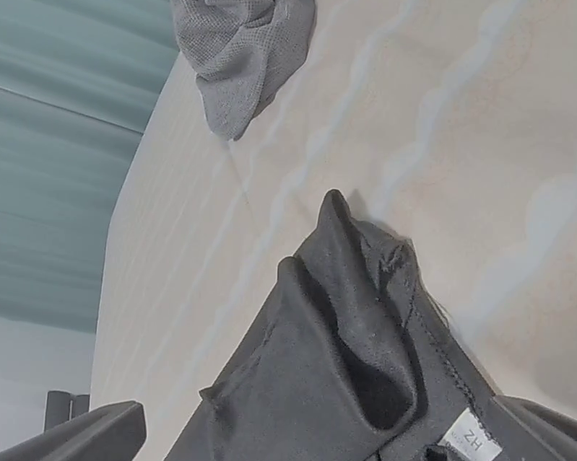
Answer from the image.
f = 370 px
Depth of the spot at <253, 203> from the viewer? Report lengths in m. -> 0.304 m
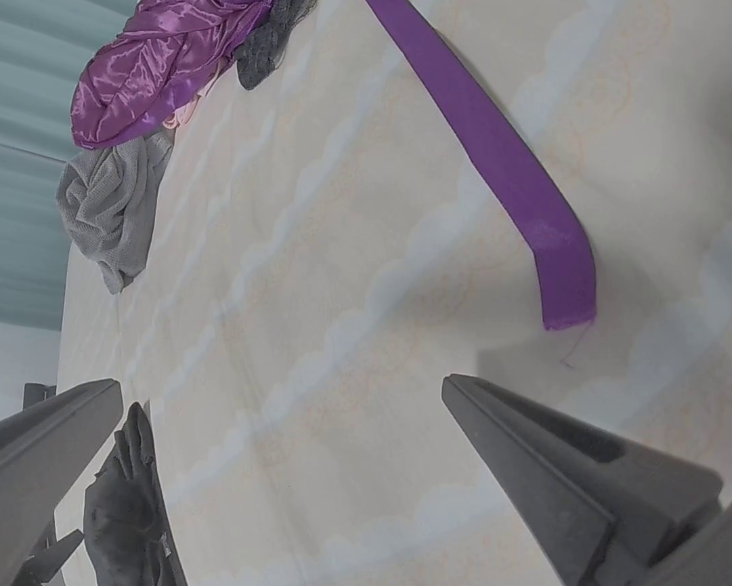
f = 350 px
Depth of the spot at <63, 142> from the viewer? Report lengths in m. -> 1.118 m
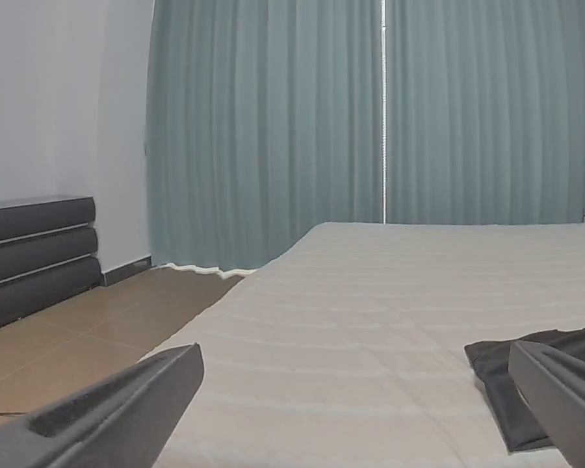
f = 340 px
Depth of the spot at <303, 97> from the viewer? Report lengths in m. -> 1.957 m
